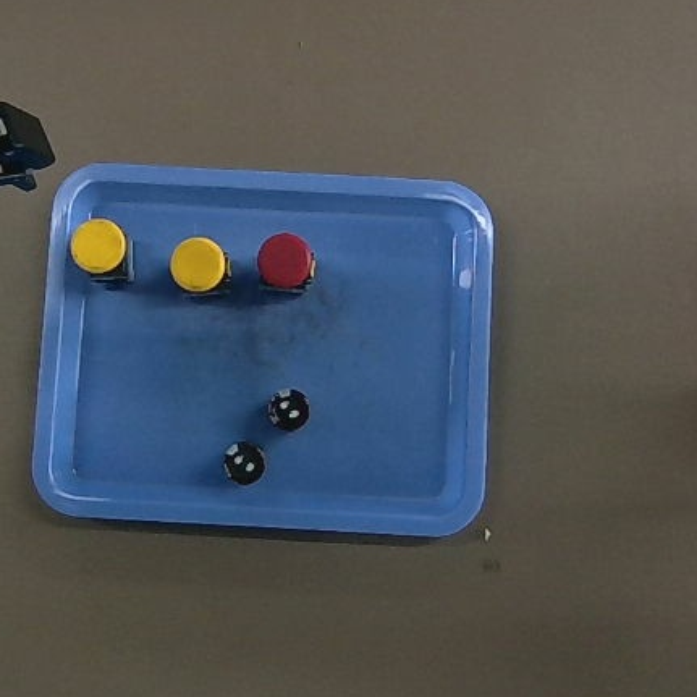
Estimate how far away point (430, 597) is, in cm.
83.3
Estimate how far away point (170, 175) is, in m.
0.845
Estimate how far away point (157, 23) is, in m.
0.883
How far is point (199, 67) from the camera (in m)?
0.881
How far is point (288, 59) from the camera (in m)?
0.879
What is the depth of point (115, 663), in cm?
82.2
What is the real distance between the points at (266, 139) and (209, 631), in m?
0.379
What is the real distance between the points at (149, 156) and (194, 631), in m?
0.364
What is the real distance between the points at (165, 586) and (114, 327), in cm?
20.0
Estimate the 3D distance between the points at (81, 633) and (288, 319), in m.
0.281
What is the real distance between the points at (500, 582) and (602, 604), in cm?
7.8
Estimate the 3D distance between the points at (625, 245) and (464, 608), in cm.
30.4
